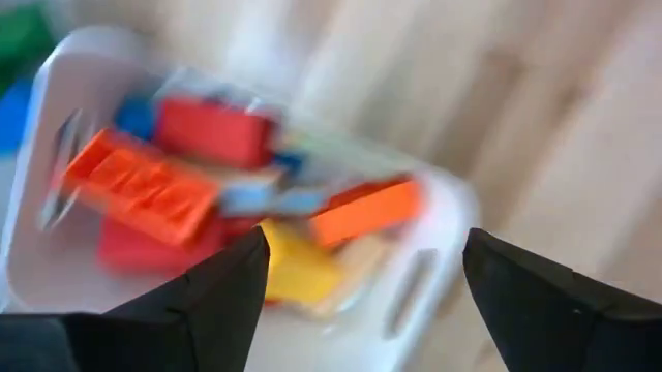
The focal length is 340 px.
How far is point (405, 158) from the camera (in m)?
0.229
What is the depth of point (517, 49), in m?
0.213
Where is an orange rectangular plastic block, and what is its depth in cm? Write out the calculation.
Position in the image: (378, 205)
Edge pixels: (312, 230), (419, 188)
Size in the image = √((419 - 312)² + (230 - 188)²) = 115 px
Real size ≈ 6.9 cm
Distance = focal length · real size / size in the image = 340 · 6.9 / 115 = 20.4 cm
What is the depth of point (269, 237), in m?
0.188
